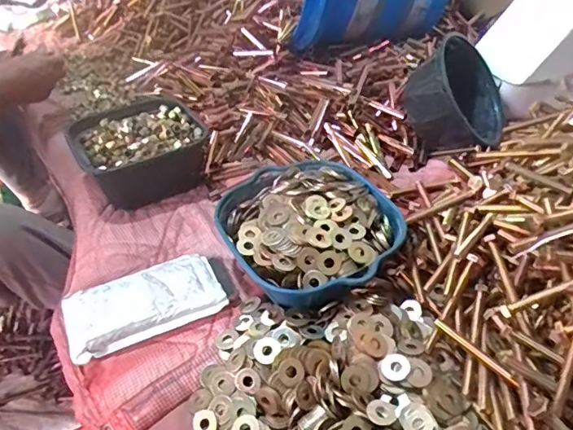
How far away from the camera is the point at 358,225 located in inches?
21.37

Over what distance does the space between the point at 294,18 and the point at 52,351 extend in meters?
0.80

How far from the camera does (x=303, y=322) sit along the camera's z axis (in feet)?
1.61

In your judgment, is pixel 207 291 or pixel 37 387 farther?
pixel 37 387

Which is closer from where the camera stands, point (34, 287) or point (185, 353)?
point (185, 353)

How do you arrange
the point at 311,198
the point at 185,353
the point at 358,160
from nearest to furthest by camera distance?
the point at 185,353, the point at 311,198, the point at 358,160

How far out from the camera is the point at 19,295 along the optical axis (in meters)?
0.77

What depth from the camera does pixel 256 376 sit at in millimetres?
473

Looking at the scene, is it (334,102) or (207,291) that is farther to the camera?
(334,102)

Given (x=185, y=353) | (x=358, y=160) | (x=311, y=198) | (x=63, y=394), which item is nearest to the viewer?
(x=185, y=353)

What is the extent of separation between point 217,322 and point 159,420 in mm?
112

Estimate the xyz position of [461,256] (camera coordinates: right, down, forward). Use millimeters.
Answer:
(171, 40, 492)

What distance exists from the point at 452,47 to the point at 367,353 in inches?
18.70

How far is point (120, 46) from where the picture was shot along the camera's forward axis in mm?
1143

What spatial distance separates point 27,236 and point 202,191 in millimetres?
269

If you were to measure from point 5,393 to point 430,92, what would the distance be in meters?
0.97

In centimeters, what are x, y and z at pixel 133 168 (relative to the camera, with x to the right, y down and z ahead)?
(-19.8, -6.1, 64.8)

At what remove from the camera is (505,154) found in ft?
1.86

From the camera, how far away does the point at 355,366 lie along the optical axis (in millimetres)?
455

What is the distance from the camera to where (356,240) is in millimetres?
522

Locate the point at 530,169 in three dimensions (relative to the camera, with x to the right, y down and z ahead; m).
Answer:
(0.276, -0.051, 0.568)

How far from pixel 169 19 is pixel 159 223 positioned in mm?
616

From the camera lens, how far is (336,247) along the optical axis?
518mm
